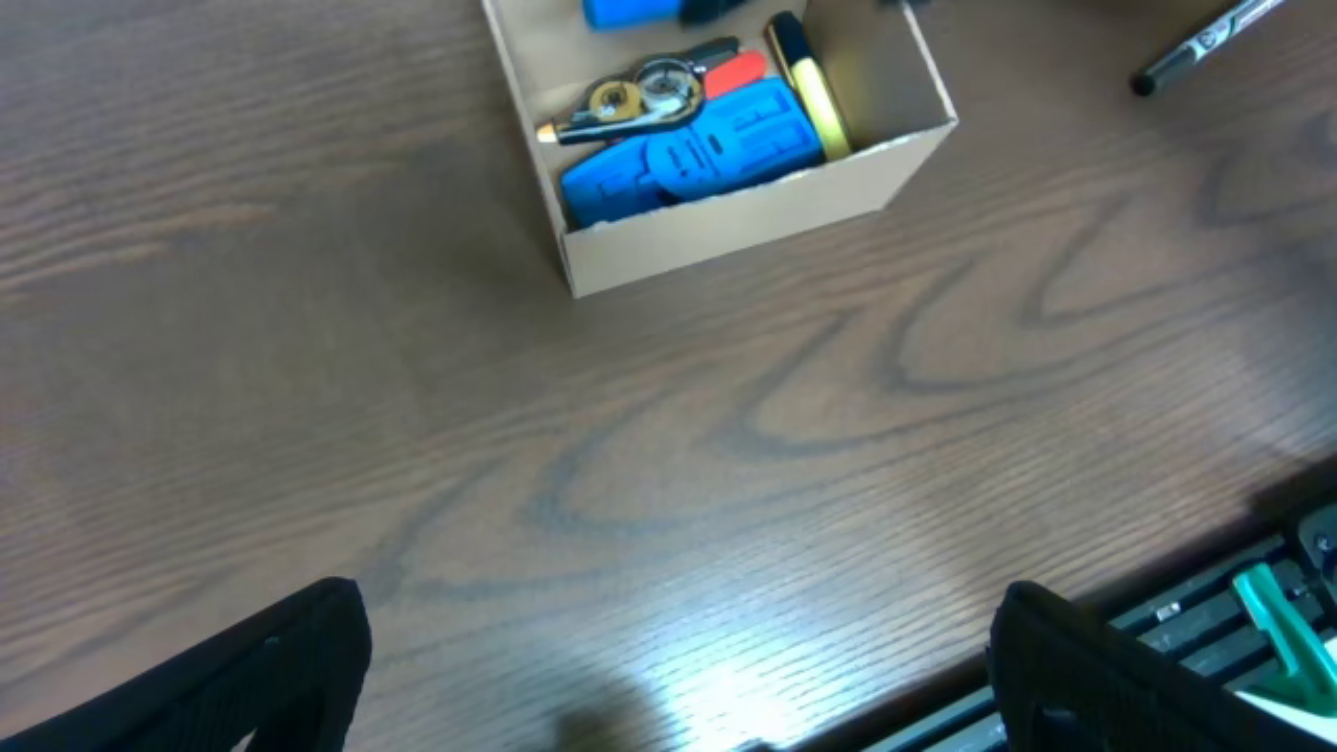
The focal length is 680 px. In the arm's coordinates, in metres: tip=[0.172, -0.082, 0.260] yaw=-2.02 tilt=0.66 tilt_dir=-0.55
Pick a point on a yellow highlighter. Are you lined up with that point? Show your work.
Yellow highlighter: at (786, 38)
Spot straight below the gripper: (631, 540)
Gap right in the image ≈ 0.086 m
Gap up in the image ≈ 0.290 m
Image right, in the arm's axes = (cos(yaw), sin(yaw)) = (cos(-2.02), sin(-2.02)) = (-0.434, -0.901)
Image up, in the arm's axes = (-sin(yaw), cos(yaw)) = (0.901, -0.434)
Move = gap right × image right + gap up × image up = 0.086 × (-0.434, -0.901) + 0.290 × (0.901, -0.434) = (0.224, -0.203) m
New position = tip + move = (0.172, -0.082) + (0.224, -0.203) = (0.396, -0.285) m
Length of the move = √(0.224² + (-0.203)²) = 0.302 m
Lined up (within 0.02 m)? 0.302 ≥ 0.02, so no
